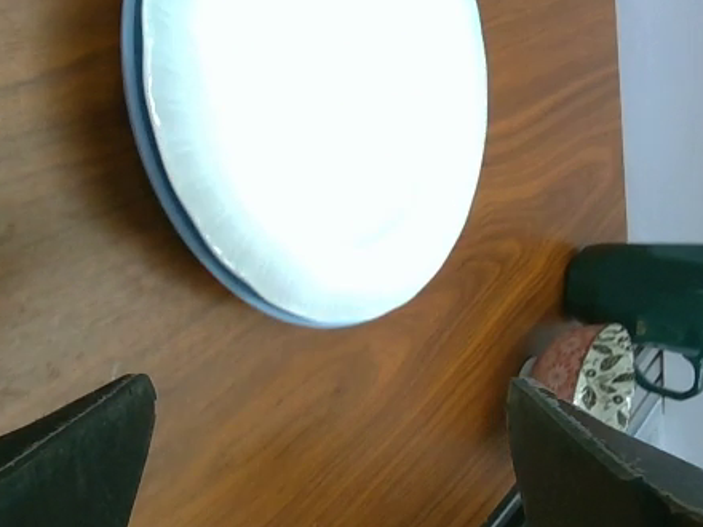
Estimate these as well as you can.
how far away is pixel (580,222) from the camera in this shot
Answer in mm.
From the lens, pixel (580,222) is about 503mm away.
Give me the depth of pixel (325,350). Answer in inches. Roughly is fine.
The estimated depth of pixel (325,350) from the camera is 12in.
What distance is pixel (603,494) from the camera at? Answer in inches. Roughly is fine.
Relative to the camera, pixel (603,494) sits at a depth of 3in.
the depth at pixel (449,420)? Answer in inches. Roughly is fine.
From the viewpoint of this photo, pixel (449,420) is 15in away.
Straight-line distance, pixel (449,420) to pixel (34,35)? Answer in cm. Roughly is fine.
Going straight from pixel (449,420) to pixel (34,35) covers 30cm.
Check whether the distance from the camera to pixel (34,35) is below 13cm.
no
